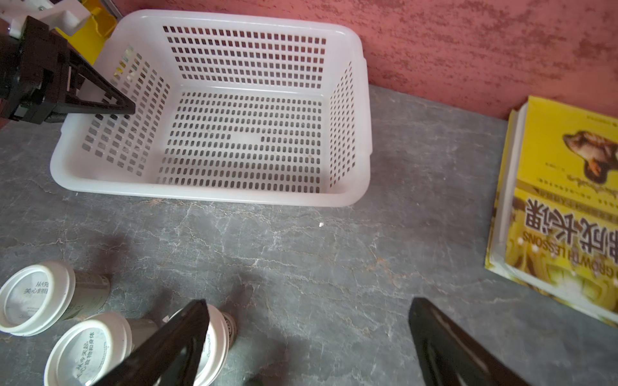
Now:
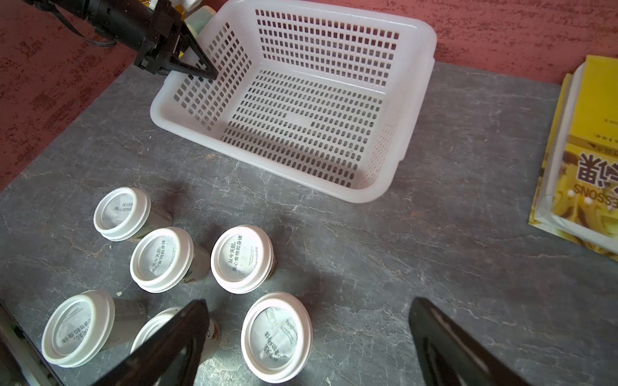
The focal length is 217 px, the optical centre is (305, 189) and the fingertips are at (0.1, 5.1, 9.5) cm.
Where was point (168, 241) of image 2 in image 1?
[97, 334]
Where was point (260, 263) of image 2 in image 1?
[213, 352]
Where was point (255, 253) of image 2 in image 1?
[208, 341]
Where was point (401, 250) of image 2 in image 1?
[368, 304]
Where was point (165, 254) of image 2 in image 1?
[95, 351]
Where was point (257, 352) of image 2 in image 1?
out of view
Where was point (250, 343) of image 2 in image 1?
out of view
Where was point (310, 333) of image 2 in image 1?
out of view
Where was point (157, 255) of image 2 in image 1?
[84, 352]
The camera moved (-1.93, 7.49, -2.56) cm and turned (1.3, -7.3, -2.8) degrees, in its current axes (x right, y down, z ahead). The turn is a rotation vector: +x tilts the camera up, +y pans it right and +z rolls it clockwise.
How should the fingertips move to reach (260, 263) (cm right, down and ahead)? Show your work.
Match in image 1: (213, 352)
Lens distortion: small
With the camera's turn undone = (213, 352) rotated by (-1.3, 7.3, 2.8) degrees = (235, 348)
Disparity in y = 348 - 263 = 85 px
Pixels from centre = 348 - 189 = 159 px
Depth = (focal length * move down - pixels from centre * move ahead) / disparity = (217 * 7.49 - 159 * (-2.56)) / 85 = (1625.33 - (-407.04)) / 85 = 2032.37 / 85 = 23.9 cm
Right of the camera ~ -5.0 cm
Down from the camera ~ 7.7 cm
From the fingertips = (right, down, depth) - fingertips = (-5.0, 7.7, 23.9) - (0.1, 5.1, 9.5) = (-5.1, 2.6, 14.4) cm
If I closed now, would that point be between the fingertips? no
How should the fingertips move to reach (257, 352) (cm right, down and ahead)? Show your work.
Match in image 1: out of view, so can't triangulate
Estimated depth ~ 21.2 cm
Right of the camera ~ -4.7 cm
Down from the camera ~ 14.9 cm
From the fingertips = (right, down, depth) - fingertips = (-4.7, 14.9, 21.2) - (0.1, 5.1, 9.5) = (-4.8, 9.8, 11.7) cm
If I closed now, would that point be between the fingertips? no
